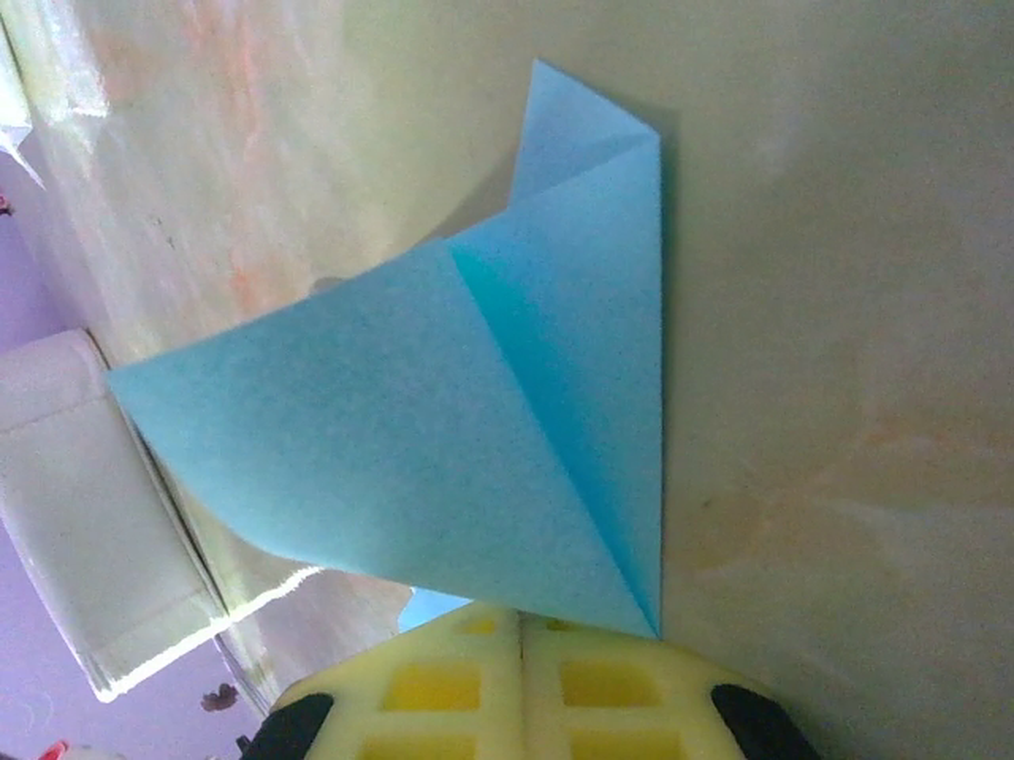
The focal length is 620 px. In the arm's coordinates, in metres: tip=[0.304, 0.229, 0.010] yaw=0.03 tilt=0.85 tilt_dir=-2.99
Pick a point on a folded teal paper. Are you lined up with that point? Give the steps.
Folded teal paper: at (444, 428)
Going straight down, the gripper lands at: (537, 611)
Gap right in the picture ≈ -0.001 m
Gap up in the picture ≈ 0.040 m
Picture right, in the arm's axes = (cos(yaw), sin(yaw)) = (cos(0.03), sin(0.03)) = (1.000, 0.030)
Picture up, in the arm's axes = (-sin(yaw), cos(yaw)) = (-0.030, 1.000)
Move = gap right × picture right + gap up × picture up = -0.001 × (1.000, 0.030) + 0.040 × (-0.030, 1.000) = (-0.002, 0.040) m
New position = tip + move = (0.304, 0.229) + (-0.002, 0.040) = (0.302, 0.269) m
Distance to move = √((-0.002)² + 0.040²) = 0.040 m
Lined up (within 0.02 m)? 0.040 ≥ 0.02, so no
